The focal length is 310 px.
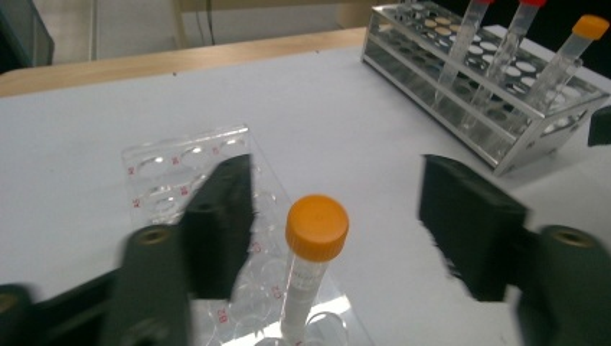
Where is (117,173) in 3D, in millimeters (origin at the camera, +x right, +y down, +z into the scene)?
(-160, 0, 265)

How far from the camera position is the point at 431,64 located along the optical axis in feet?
1.147

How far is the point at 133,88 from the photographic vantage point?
0.352m

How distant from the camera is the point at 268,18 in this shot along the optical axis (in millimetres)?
2244

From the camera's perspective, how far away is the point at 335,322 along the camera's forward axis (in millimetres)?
133

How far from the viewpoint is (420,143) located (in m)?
0.330

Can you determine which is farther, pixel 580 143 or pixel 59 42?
pixel 59 42

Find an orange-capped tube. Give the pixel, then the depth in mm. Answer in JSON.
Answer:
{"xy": [310, 267], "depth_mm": 108}

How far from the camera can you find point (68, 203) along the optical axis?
24.0cm

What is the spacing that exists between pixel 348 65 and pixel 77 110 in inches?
12.84

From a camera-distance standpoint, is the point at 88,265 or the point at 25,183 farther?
the point at 25,183

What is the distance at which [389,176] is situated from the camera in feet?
0.957

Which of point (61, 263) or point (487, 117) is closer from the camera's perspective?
point (61, 263)

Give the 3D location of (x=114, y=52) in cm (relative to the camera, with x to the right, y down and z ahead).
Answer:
(-108.4, -68.5, 176.1)

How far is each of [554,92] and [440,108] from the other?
103mm

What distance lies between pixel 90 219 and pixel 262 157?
0.146 metres

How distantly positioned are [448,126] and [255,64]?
25.2 cm

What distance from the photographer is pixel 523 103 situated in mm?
263
